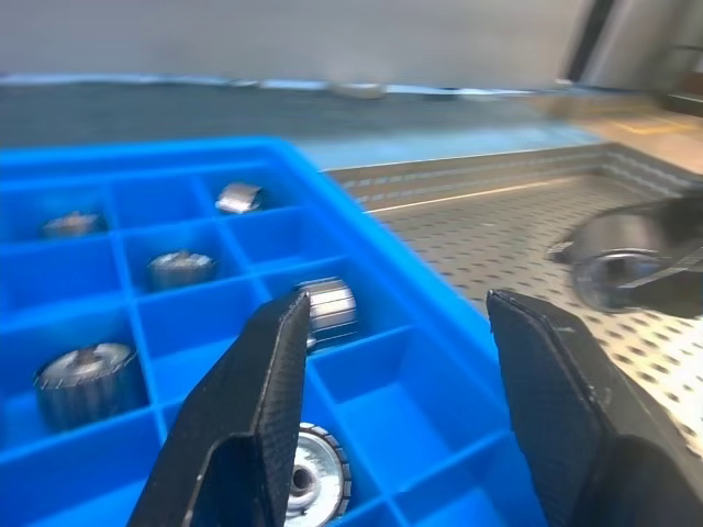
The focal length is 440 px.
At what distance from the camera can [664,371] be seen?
0.24 m

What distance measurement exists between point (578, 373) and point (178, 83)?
0.60 meters

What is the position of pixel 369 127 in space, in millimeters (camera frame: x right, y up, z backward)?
(24, 170, -527)

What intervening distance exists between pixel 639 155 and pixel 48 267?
55.5 cm

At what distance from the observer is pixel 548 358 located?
7.2cm

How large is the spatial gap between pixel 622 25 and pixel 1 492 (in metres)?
1.12

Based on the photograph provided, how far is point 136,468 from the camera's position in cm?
14.5

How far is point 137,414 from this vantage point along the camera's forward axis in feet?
0.45

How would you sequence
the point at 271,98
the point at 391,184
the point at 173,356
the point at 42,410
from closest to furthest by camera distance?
1. the point at 42,410
2. the point at 173,356
3. the point at 391,184
4. the point at 271,98

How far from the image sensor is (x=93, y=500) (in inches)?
5.57

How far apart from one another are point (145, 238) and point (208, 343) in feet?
0.21

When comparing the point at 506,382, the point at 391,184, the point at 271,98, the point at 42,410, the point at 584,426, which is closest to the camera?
the point at 584,426

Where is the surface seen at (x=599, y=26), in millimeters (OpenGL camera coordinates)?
(507, 487, -858)

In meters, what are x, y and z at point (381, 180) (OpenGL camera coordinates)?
(0.025, 0.068, -0.345)

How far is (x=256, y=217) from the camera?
9.55 inches

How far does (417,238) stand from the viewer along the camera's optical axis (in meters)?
0.34

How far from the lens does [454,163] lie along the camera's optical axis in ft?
1.23

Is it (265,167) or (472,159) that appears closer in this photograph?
(265,167)

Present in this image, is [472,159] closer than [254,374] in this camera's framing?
No

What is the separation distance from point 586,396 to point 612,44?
1.06 metres

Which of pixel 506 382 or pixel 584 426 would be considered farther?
pixel 506 382

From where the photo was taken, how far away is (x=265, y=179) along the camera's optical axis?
11.40 inches

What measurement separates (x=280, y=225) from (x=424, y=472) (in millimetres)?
161
